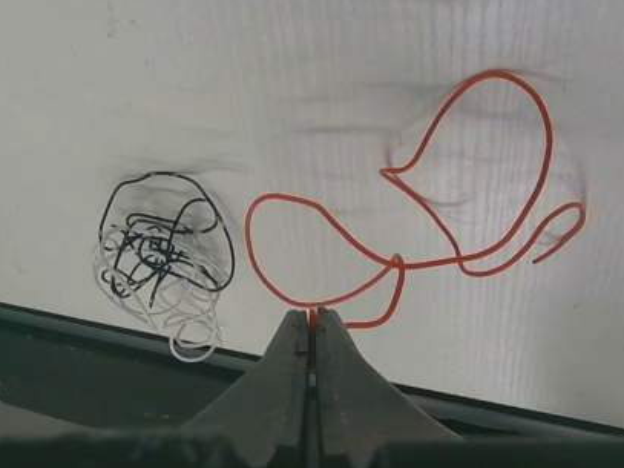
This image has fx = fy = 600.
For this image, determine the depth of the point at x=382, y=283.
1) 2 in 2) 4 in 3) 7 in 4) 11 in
4)
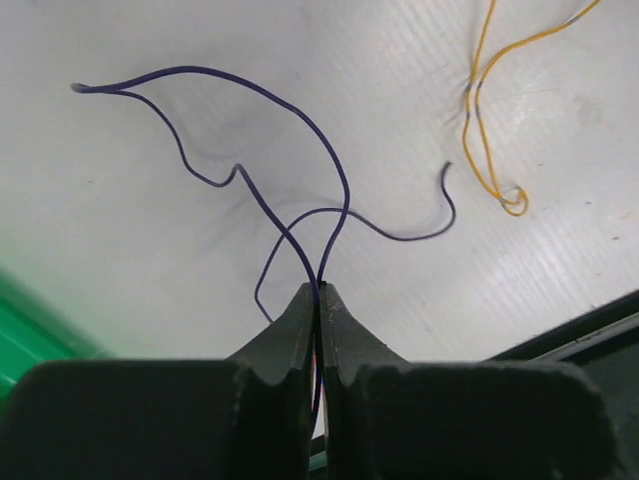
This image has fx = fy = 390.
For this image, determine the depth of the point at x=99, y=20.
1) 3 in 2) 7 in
2)
